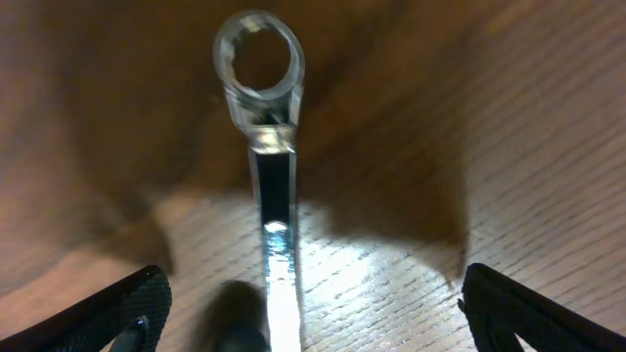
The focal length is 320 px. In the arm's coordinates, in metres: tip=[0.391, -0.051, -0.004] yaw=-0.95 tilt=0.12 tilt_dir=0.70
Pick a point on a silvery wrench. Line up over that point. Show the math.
Silvery wrench: pixel (264, 109)
Where the gripper would land: (309, 277)
Gap right in the image ~ -0.011 m
Gap up in the image ~ 0.053 m
Image right, in the arm's axes = (cos(yaw), sin(yaw)) = (cos(-0.95), sin(-0.95)) = (0.582, -0.813)
Image up, in the arm's axes = (-sin(yaw), cos(yaw)) = (0.813, 0.582)
Move = gap right * image right + gap up * image up = -0.011 * (0.582, -0.813) + 0.053 * (0.813, 0.582) = (0.037, 0.040) m
Target = tip + move = (0.391, -0.051) + (0.037, 0.040) = (0.428, -0.011) m
Length of the move = sqrt(0.037**2 + 0.040**2) = 0.054 m
Lined up before moving (within 0.02 m)? 0.054 >= 0.02, so no
